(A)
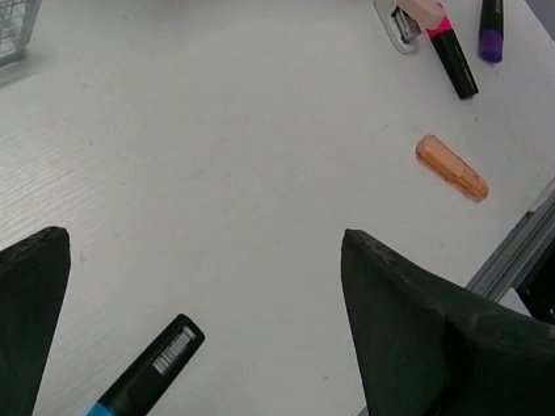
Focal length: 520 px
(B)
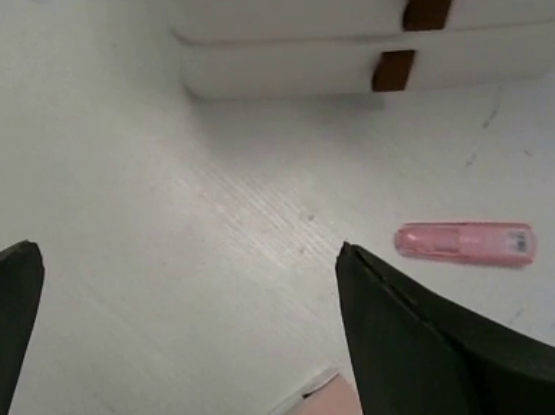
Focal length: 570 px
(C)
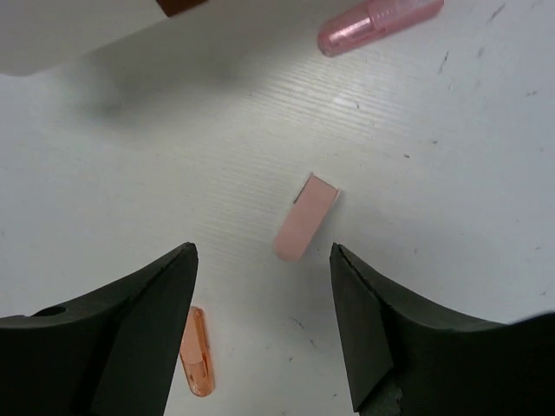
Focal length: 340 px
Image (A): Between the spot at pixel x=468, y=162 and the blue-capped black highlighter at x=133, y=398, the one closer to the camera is the blue-capped black highlighter at x=133, y=398.
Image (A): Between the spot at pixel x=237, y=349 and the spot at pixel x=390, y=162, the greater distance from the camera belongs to the spot at pixel x=390, y=162.
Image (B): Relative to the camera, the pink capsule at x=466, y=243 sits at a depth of 373 millimetres.
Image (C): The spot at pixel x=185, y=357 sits 298 millimetres from the camera.
